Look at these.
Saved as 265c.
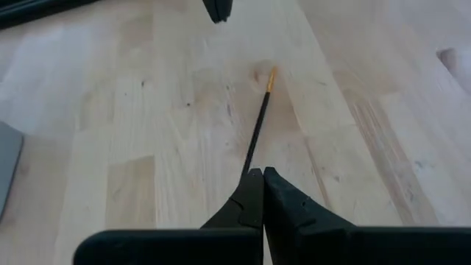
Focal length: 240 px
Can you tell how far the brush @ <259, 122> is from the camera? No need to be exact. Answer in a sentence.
It's about 220 mm away.

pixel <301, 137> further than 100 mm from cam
Yep

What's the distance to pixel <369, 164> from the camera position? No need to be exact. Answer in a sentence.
Its depth is about 186 mm.

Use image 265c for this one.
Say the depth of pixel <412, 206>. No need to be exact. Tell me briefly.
Somewhere near 169 mm.

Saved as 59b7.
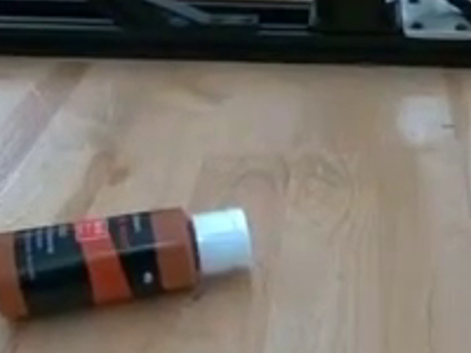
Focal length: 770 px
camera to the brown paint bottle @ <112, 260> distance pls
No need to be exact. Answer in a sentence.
The brown paint bottle @ <112, 260> sits about 315 mm away.

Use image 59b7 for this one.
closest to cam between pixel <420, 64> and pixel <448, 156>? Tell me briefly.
Pixel <448, 156>.

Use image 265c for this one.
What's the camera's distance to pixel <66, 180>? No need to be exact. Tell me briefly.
Depth: 235 mm.

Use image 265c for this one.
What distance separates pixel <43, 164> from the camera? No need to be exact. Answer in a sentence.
Pixel <43, 164> sits about 249 mm away.

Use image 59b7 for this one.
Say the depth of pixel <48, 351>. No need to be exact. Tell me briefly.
Around 313 mm.

